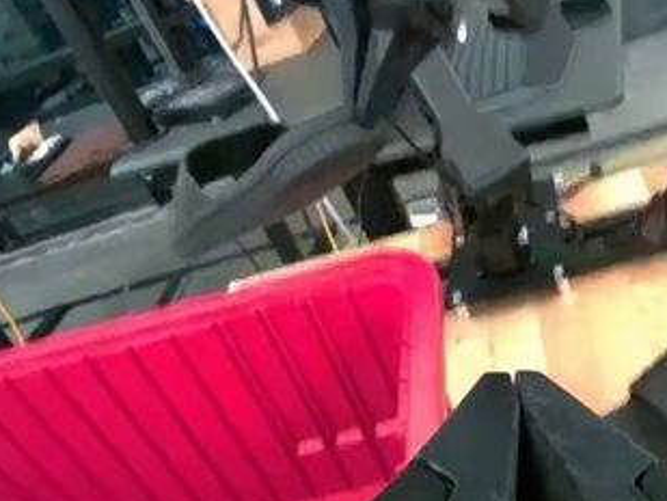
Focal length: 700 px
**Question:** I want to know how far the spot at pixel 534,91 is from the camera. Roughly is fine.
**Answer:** Approximately 95cm.

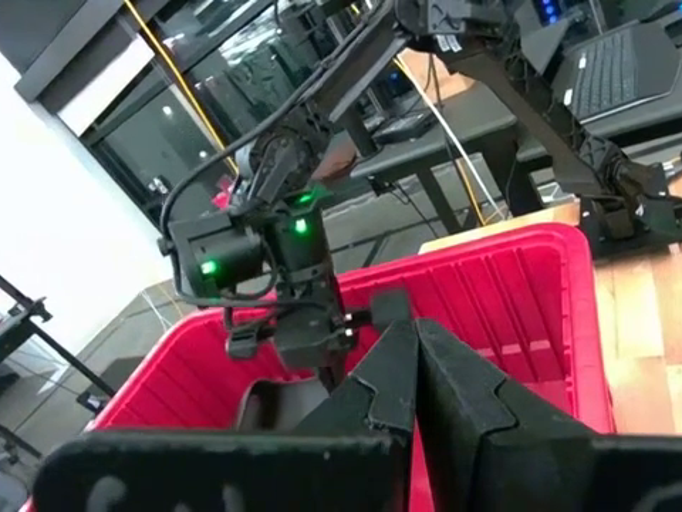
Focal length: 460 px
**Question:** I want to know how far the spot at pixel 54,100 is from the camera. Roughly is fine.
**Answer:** Approximately 429cm.

